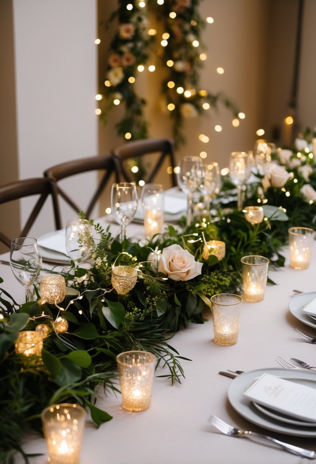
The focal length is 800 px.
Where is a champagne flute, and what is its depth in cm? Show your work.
Position in the image: (189, 179)
Endpoints: (187, 225), (191, 156)
Size in pixels = √((191 − 187)² + (225 − 156)²) = 69 px
Real size ≈ 19.9 cm
Depth = focal length × real size / size in pixels = 800 × 19.9 / 69 = 230.7 cm
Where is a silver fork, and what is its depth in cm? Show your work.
Position in the image: (248, 434)
Endpoints: (208, 420), (314, 456)
Size in pixels = √((314 − 208)² + (456 − 420)²) = 112 px
Real size ≈ 19.5 cm
Depth = focal length × real size / size in pixels = 800 × 19.5 / 112 = 139.3 cm
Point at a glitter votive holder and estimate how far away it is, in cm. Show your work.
Position in the image: (136, 379)
Endpoints: (135, 350), (136, 411)
Size in pixels = √((136 − 135)² + (411 − 350)²) = 61 px
Real size ≈ 10.8 cm
Depth = focal length × real size / size in pixels = 800 × 10.8 / 61 = 141.6 cm
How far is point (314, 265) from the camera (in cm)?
212.4
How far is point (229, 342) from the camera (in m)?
1.655
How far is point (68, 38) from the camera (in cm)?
334.5
